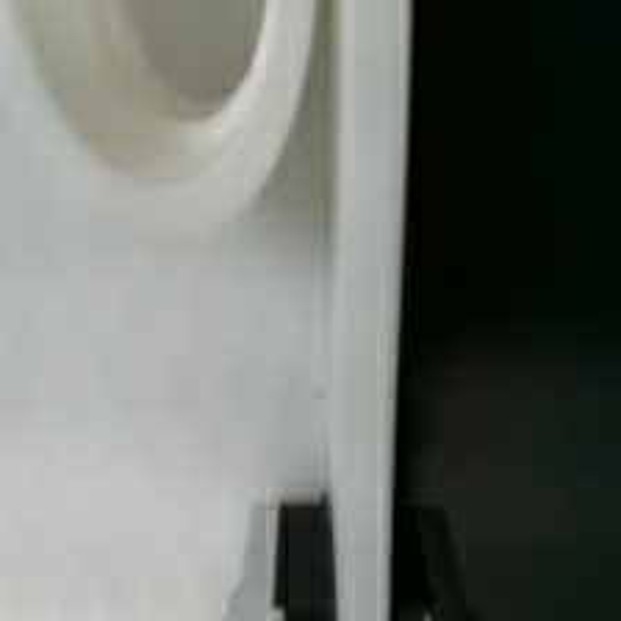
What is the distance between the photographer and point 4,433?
0.356 ft
